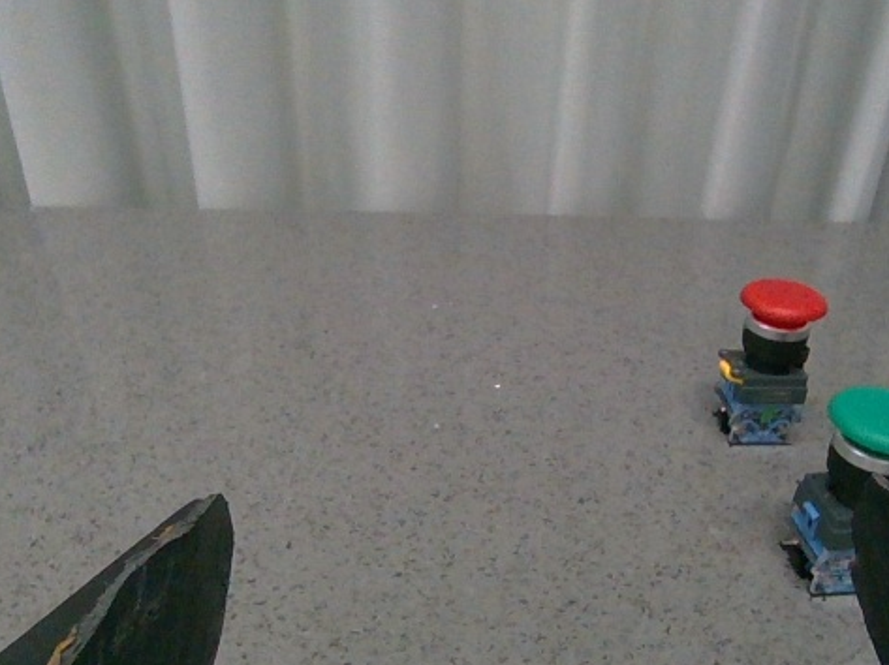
Q1. Estimate the camera's range to the green button at pixel (x=884, y=419).
[A] 9.2 cm
[B] 44.5 cm
[C] 15.5 cm
[D] 26.3 cm
A1. [D] 26.3 cm

Q2. Would you say the red button at pixel (x=780, y=305) is wider than 6.4 cm?
[A] Yes
[B] No
A2. [B] No

Q3. How far away does the red button at pixel (x=780, y=305) sit from the point where this was shot?
[A] 33.8 cm
[B] 73.1 cm
A3. [A] 33.8 cm

